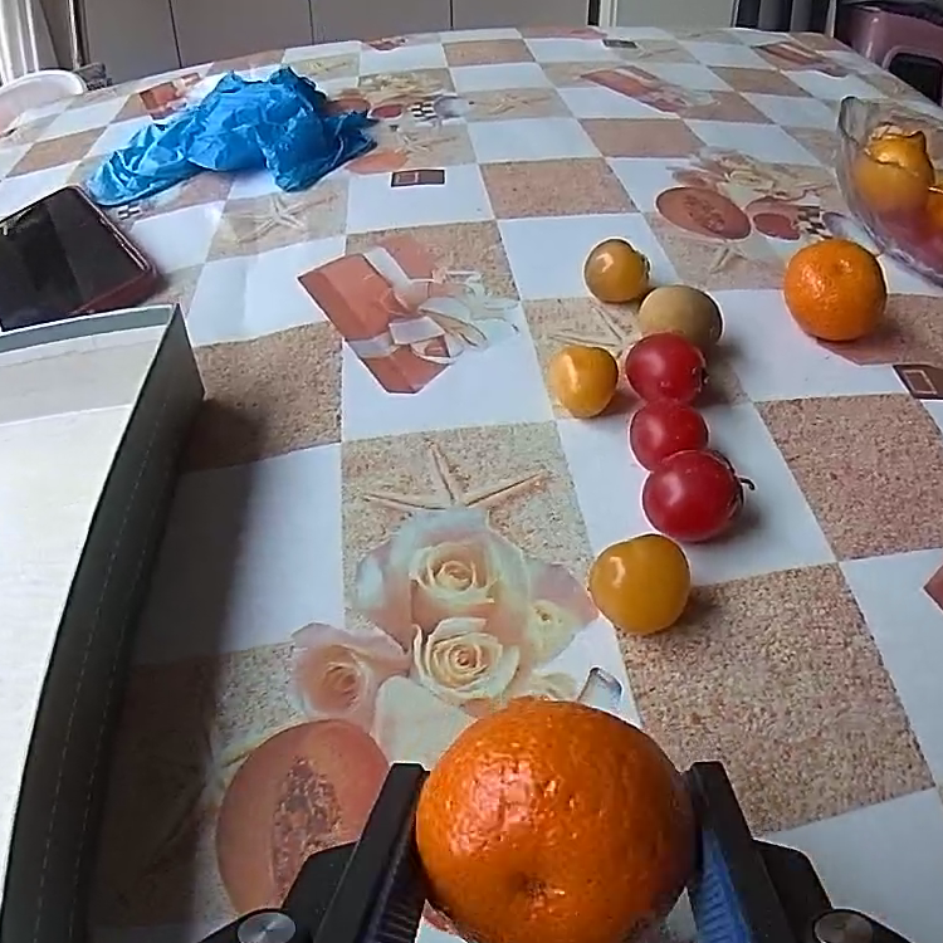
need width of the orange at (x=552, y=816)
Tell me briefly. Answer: That'd be about 36 mm.
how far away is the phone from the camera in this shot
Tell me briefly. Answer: Depth: 282 mm.
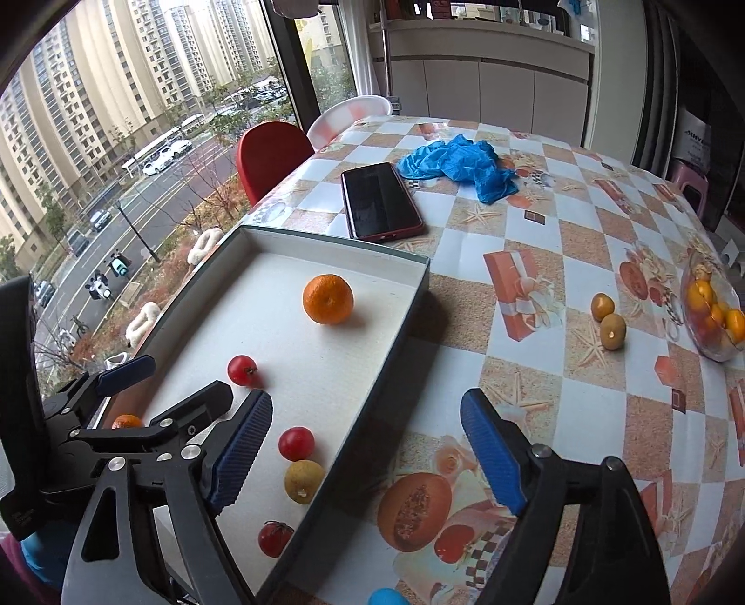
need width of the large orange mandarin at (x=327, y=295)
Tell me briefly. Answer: That'd be about 37 mm.
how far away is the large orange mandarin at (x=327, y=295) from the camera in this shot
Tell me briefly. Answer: Depth: 205 mm.
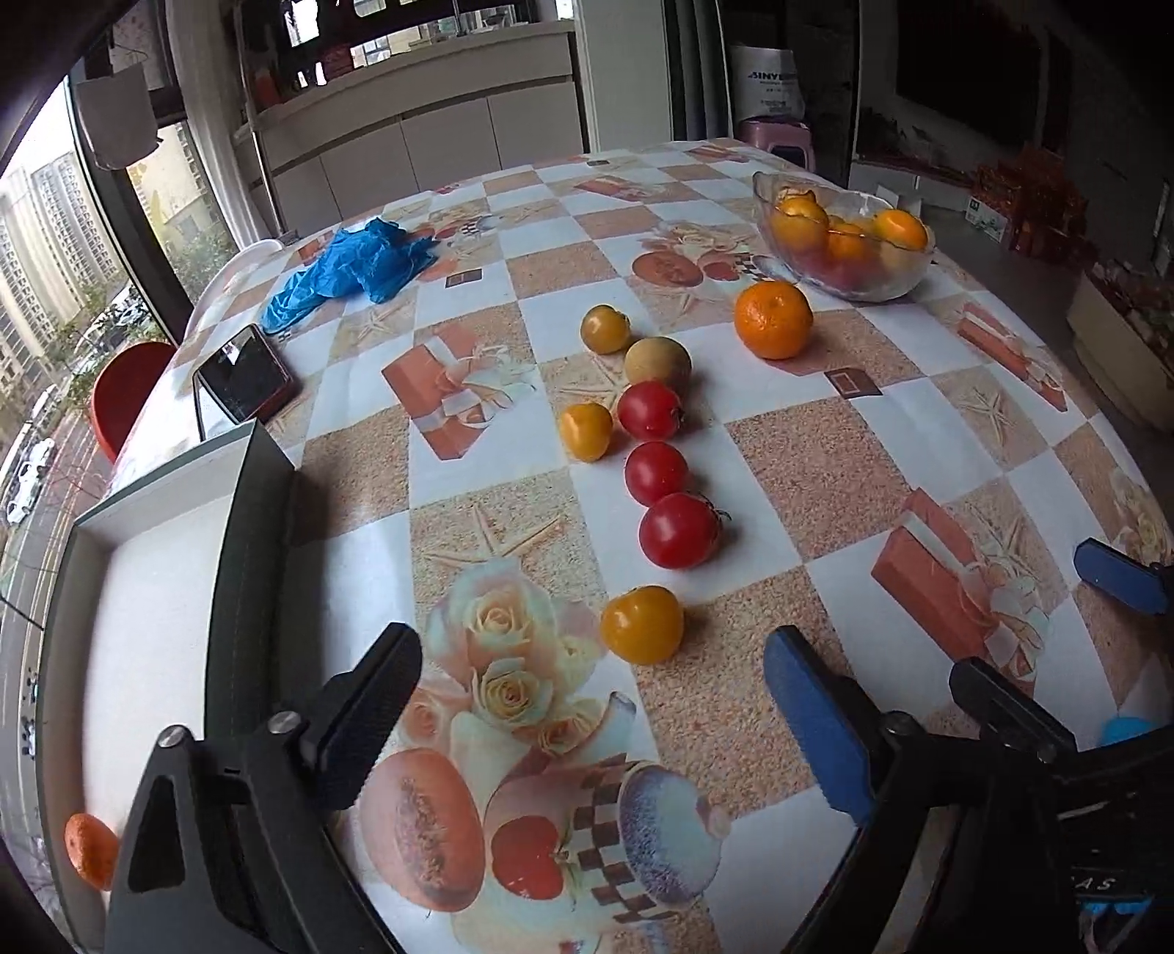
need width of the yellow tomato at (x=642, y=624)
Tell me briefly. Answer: That'd be about 22 mm.
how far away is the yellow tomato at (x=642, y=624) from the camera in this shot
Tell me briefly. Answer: Depth: 115 mm.
